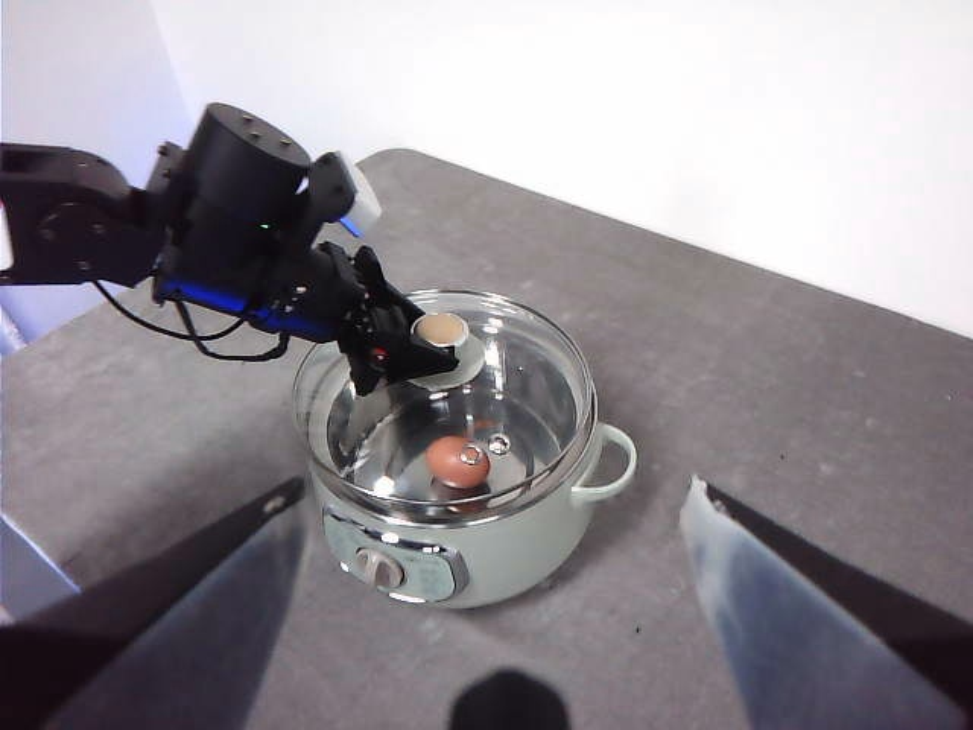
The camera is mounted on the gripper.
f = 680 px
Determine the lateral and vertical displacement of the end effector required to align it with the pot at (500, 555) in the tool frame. 3 millimetres to the right, then 240 millimetres down
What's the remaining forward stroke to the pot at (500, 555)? about 300 millimetres
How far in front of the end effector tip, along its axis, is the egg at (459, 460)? about 393 millimetres
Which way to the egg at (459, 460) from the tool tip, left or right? left
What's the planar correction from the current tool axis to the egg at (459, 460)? 32 millimetres to the left, then 213 millimetres down
